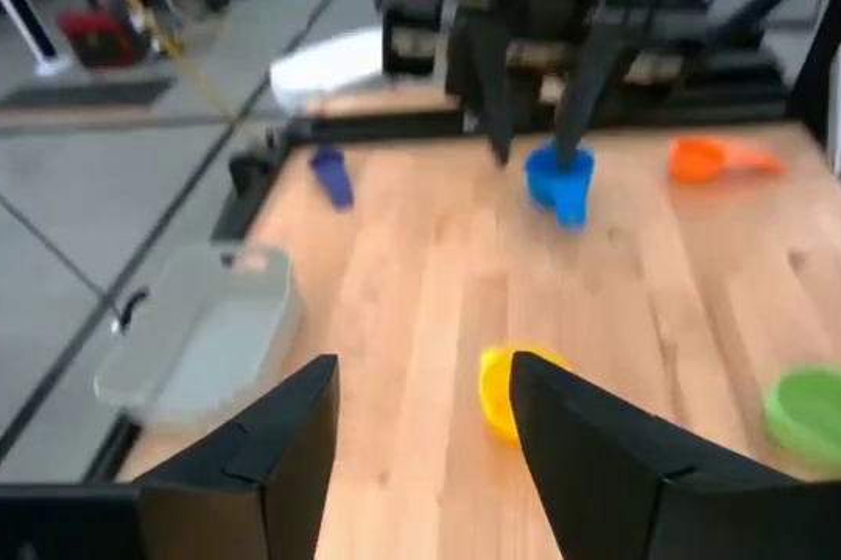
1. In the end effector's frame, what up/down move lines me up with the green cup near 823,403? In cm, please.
Down by 16.7 cm.
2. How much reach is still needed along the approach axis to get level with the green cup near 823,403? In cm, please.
24.3 cm.
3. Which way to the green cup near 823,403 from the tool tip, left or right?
Right.
